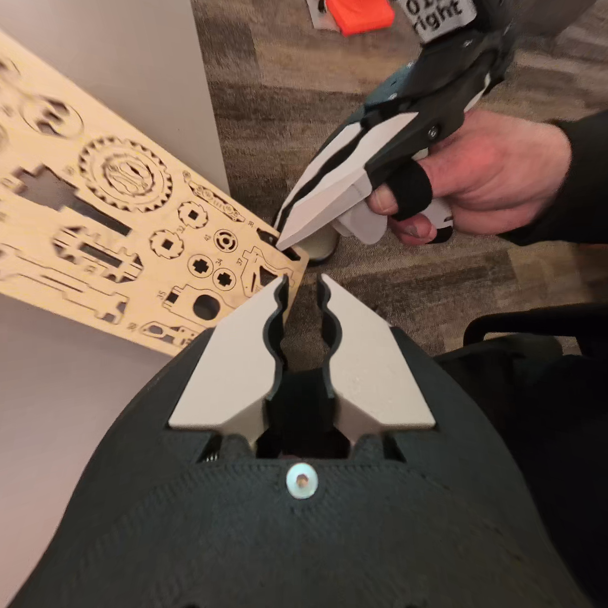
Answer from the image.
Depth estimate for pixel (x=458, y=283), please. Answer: 109.0 cm.
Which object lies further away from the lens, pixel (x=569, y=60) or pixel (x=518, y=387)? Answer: Pixel (x=569, y=60).
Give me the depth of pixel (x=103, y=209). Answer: 10.8 cm.
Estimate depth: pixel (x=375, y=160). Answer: 13.0 cm.
